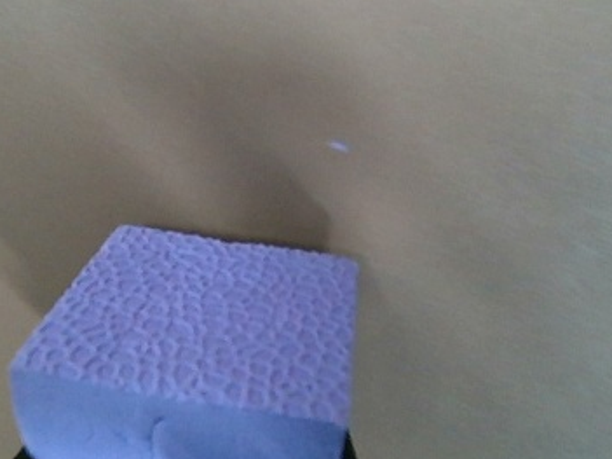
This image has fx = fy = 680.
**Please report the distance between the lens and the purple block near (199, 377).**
0.118 meters

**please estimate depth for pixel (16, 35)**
0.160 meters

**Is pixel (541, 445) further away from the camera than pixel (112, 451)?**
yes

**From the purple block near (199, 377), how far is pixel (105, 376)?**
0.016 meters

